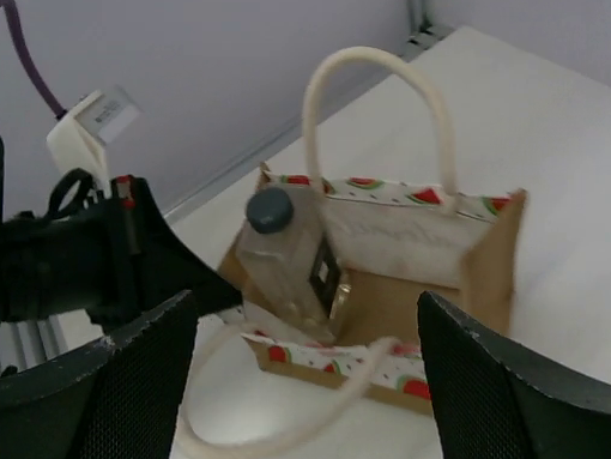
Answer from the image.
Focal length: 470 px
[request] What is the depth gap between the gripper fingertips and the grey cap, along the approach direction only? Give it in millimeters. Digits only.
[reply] 160
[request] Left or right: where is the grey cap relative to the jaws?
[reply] left
